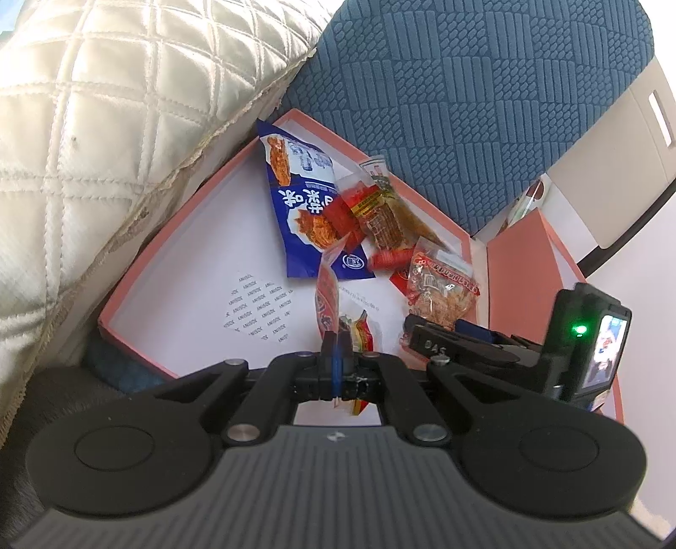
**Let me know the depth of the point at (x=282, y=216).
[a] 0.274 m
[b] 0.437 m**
a

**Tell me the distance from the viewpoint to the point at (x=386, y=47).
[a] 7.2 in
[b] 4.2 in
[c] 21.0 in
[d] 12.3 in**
d

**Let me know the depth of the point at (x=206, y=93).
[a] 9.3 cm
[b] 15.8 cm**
b

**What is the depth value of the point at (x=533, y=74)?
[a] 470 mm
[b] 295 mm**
b

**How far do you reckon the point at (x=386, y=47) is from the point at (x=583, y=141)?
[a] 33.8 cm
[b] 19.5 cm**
a

